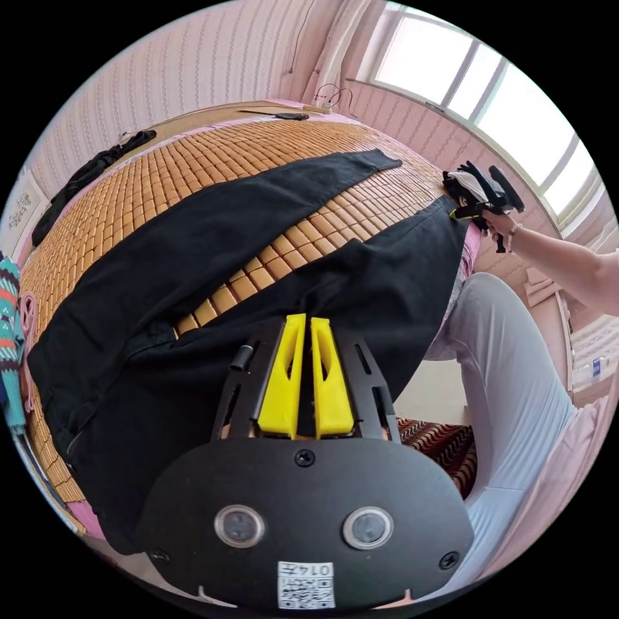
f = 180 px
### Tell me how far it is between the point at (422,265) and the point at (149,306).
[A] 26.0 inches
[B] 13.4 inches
[B] 13.4 inches

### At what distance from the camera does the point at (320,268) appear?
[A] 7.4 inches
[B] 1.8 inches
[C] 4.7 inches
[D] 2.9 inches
[A] 7.4 inches

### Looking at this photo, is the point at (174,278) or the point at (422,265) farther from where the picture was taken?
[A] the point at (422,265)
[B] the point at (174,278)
[A] the point at (422,265)

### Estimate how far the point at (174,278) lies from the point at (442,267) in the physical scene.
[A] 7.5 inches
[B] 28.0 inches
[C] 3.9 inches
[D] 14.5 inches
[D] 14.5 inches

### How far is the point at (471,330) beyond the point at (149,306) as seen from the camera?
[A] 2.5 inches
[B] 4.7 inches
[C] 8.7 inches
[B] 4.7 inches

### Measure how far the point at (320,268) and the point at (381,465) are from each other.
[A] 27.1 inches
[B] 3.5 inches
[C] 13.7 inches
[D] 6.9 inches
[D] 6.9 inches

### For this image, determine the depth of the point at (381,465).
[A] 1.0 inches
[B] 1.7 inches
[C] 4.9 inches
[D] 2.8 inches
[B] 1.7 inches

